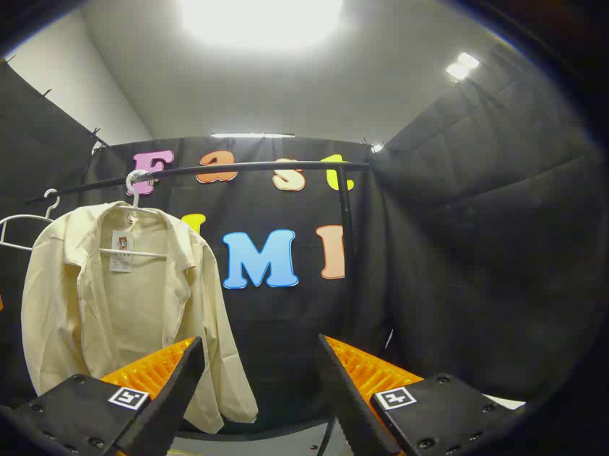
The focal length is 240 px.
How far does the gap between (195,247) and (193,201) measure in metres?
0.743

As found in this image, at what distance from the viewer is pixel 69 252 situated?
0.675ft

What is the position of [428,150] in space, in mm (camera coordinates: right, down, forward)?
(534, -368, 824)

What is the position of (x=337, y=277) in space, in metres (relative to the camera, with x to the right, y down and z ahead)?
(0.160, 0.263, 1.073)

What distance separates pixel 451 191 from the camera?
2.362 ft

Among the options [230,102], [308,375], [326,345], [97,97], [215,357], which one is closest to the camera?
[326,345]

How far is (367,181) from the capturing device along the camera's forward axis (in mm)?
1263

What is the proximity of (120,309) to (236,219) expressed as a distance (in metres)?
0.799

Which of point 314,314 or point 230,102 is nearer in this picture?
point 314,314

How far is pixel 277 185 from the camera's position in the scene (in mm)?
1174

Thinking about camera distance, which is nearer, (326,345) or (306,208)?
(326,345)

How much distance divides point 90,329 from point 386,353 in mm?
1248

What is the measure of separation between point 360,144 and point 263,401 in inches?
68.58

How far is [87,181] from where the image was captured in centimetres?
87.4

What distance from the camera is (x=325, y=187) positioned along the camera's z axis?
48.58 inches

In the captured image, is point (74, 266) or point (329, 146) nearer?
point (74, 266)

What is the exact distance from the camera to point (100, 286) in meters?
0.257

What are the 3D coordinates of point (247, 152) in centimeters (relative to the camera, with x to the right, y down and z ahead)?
(-30.4, -48.7, 121.1)

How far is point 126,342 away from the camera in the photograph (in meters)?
0.290

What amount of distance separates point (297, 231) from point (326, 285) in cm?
32.2

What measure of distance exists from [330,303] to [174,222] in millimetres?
844

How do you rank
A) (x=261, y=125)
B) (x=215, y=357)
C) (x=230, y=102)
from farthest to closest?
(x=261, y=125), (x=230, y=102), (x=215, y=357)

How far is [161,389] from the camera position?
0.062 metres
